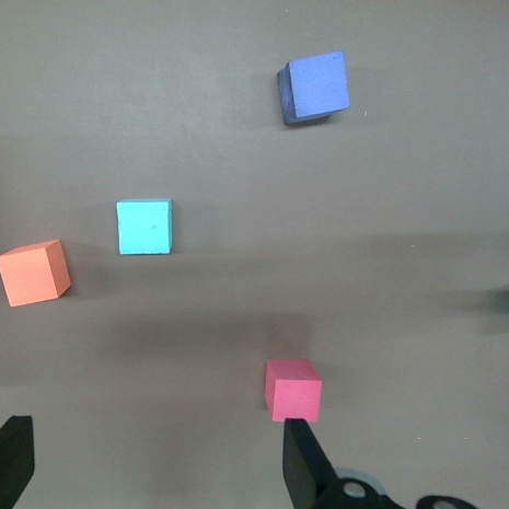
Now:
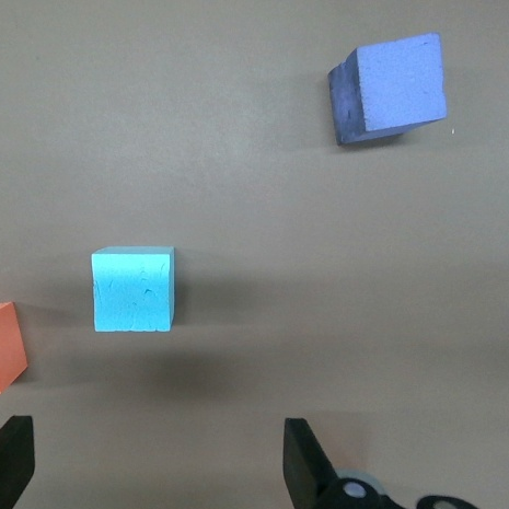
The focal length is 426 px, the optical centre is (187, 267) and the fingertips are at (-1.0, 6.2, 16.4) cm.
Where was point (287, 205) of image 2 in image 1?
[249, 168]
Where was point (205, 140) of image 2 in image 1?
[191, 123]
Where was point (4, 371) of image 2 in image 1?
[59, 283]
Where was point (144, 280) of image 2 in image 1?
[151, 219]
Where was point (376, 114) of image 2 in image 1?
[302, 105]
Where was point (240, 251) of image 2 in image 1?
[217, 200]
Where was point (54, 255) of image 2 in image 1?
[87, 206]
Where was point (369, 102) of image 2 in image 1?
[298, 97]
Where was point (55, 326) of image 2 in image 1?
[89, 255]
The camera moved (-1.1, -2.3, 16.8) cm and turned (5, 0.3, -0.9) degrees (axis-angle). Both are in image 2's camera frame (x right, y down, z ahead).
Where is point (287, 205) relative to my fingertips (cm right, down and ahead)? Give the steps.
Same point in image 1: (249, 168)
Lens distortion: small
With the camera's turn undone = (249, 168) rotated by (-5, -0.3, 0.9) degrees = (247, 208)
Disparity in x = 247 - 287 = -40 px
Pixels from centre = 247 - 187 = 60 px
Depth = (focal length * move right - pixels from centre * move ahead) / disparity = (426 * (-1.1) - 60 * 16.8) / (-40) = (-468.6 - 1008) / (-40) = -1476.6 / (-40) = 36.9 cm
Right of the camera = (x - centre x) * depth / focal length = (287 - 187) * 36.9 / 426 = 8.7 cm
Down from the camera = (y - centre y) * depth / focal length = (205 - 267) * 36.9 / 426 = -5.4 cm
Offset = (right, down, depth) - fingertips = (8.7, -5.4, 36.9) - (-1.0, 6.2, 16.4) = (9.7, -11.6, 20.5) cm
Would the fingertips close on that exact spot? no
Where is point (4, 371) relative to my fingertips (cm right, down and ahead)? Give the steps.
Same point in image 1: (59, 283)
Lens distortion: small
With the camera's turn undone = (59, 283) rotated by (-5, -0.3, 0.9) degrees = (55, 318)
Disparity in y = 318 - 371 = -53 px
Pixels from centre = 318 - 267 = 51 px
Depth = (focal length * move down - pixels from centre * move ahead) / disparity = (426 * (-2.3) - 51 * 16.8) / (-53) = (-979.8 - 856.8) / (-53) = -1836.6 / (-53) = 34.7 cm
Right of the camera ≈ -15.0 cm
Down from the camera ≈ 8.6 cm
Offset = (right, down, depth) - fingertips = (-15.0, 8.6, 34.7) - (-1.0, 6.2, 16.4) = (-14.0, 2.4, 18.3) cm
Would the fingertips close on that exact spot? no
